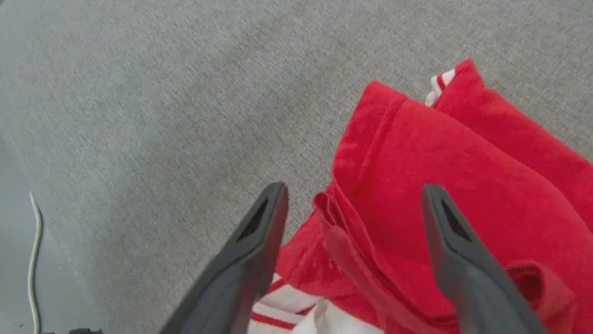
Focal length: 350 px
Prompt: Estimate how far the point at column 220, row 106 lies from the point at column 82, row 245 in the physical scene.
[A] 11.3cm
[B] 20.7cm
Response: [A] 11.3cm

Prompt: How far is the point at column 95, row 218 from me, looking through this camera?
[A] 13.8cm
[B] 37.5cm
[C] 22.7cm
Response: [C] 22.7cm

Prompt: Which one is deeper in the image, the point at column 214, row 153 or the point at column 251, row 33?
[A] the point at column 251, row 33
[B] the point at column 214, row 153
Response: [A] the point at column 251, row 33

